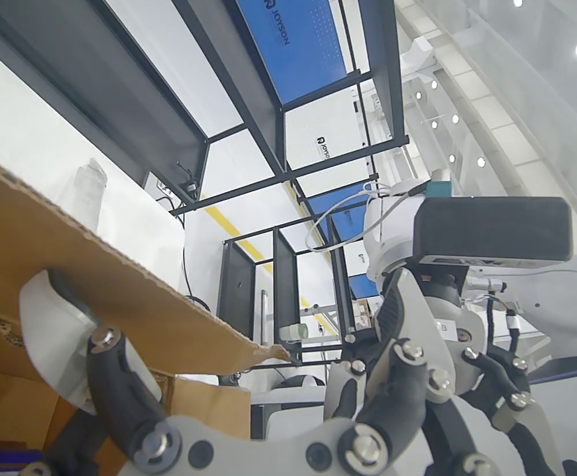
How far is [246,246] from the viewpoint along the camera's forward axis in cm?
213.4

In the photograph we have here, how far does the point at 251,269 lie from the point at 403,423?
1978mm

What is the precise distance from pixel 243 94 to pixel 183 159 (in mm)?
419

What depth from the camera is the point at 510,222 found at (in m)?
0.137

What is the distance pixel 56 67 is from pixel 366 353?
84.6 cm

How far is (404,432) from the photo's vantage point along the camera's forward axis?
6.4 cm

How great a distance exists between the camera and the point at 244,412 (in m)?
0.305

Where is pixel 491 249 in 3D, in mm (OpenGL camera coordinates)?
(97, -5, -138)

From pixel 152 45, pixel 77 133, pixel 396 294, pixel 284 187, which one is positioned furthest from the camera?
pixel 284 187

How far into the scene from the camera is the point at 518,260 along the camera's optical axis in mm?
137

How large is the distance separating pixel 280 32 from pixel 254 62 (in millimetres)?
1914

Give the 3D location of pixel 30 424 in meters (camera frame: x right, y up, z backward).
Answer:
(-0.250, -0.181, -0.218)

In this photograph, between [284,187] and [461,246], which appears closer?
[461,246]

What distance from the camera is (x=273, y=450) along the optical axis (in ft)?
0.176

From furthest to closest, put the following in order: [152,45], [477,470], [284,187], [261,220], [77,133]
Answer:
[284,187], [261,220], [152,45], [77,133], [477,470]

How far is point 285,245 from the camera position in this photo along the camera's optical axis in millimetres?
1786

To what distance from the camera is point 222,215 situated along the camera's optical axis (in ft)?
6.411

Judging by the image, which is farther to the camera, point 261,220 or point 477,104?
point 477,104

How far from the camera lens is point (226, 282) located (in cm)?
168.3

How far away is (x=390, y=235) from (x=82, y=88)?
31.34 inches

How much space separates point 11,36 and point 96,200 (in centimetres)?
48.2

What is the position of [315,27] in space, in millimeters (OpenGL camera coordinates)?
(227, 1742, -2384)

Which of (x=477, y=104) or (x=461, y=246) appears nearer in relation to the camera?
(x=461, y=246)
